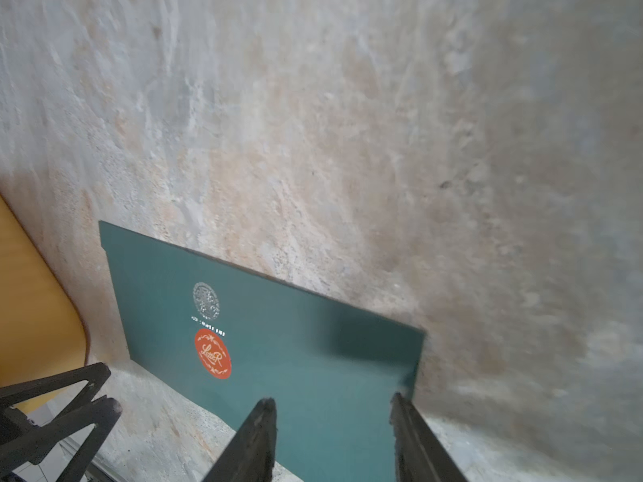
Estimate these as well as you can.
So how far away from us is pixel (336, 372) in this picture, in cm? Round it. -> approx. 11 cm
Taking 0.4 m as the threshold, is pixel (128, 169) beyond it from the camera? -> nope
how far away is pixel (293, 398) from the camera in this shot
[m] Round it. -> approx. 0.13 m
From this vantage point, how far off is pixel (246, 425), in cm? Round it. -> approx. 8 cm
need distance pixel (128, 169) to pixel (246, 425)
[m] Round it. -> approx. 0.15 m
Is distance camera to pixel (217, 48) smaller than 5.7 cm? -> nope
